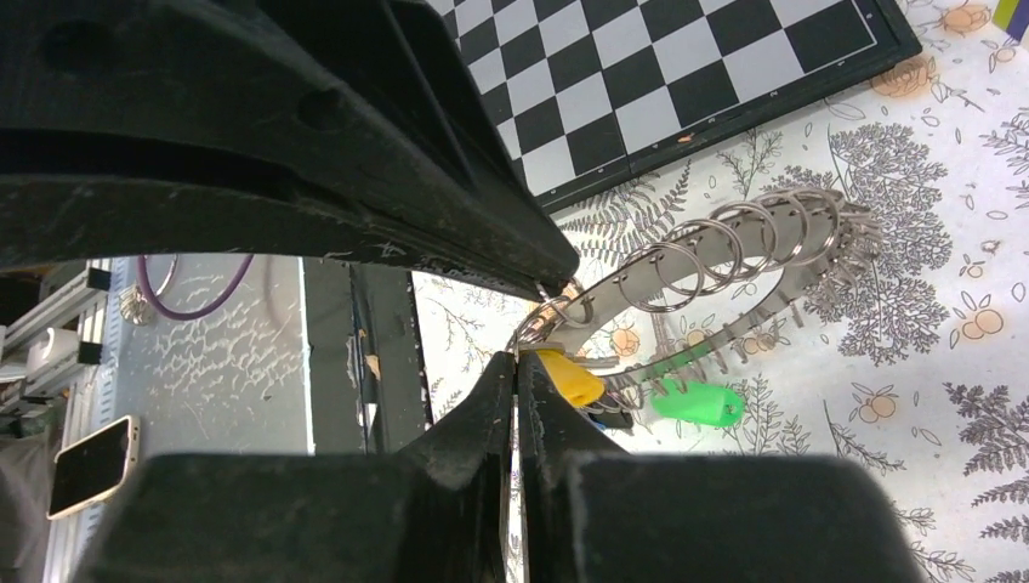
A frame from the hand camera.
### The green key — how wide is it in reality in millimeters?
21 millimetres

### What is the longest measurement of the green key in millimeters?
47 millimetres

### How far away from the viewer does the green key sit in millimeters?
281 millimetres

